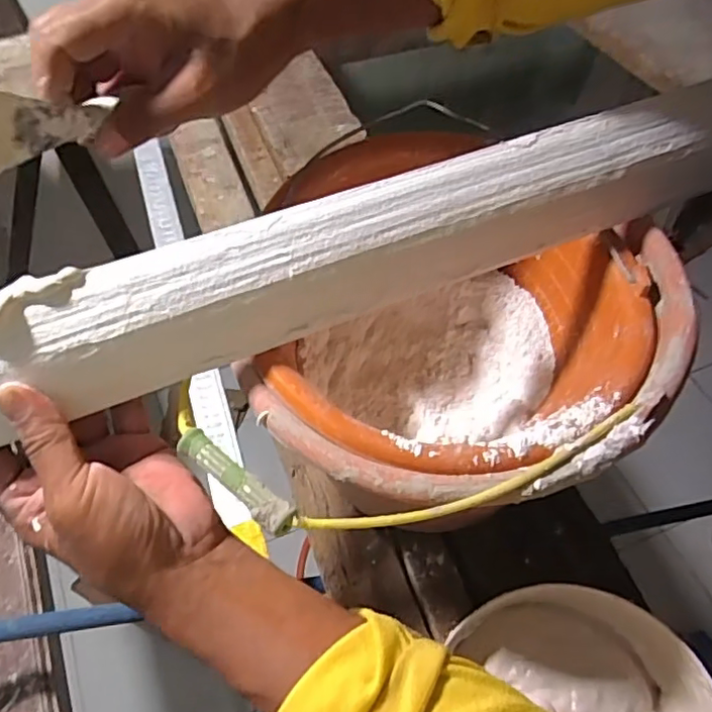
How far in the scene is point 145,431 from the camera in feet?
1.112

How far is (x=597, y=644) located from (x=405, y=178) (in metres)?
0.336

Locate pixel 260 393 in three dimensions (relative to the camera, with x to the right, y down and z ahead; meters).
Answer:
(-0.054, 0.021, 0.342)

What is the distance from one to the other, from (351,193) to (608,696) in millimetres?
363

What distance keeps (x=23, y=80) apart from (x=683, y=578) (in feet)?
6.285

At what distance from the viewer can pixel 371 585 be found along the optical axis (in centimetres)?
47.9

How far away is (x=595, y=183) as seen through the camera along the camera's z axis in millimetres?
393

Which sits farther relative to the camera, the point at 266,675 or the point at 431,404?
the point at 431,404

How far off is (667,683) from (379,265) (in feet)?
1.151

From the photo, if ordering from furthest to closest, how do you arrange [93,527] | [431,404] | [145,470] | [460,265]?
[431,404], [460,265], [145,470], [93,527]

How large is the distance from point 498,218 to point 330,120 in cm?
49.3

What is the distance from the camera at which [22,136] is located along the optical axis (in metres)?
0.316

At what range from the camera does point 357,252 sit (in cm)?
34.3

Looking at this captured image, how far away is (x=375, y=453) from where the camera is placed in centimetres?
32.7

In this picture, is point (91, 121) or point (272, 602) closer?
point (272, 602)

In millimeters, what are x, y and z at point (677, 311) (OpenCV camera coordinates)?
(192, -25, 384)

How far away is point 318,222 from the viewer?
336mm

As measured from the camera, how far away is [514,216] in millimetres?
379

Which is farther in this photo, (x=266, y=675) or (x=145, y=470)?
(x=145, y=470)

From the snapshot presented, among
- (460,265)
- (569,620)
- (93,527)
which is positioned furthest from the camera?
(569,620)

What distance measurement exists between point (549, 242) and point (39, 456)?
1.050 feet

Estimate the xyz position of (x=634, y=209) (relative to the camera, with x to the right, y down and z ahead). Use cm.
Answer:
(18.1, -9.4, 42.1)

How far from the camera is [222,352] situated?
0.334 m
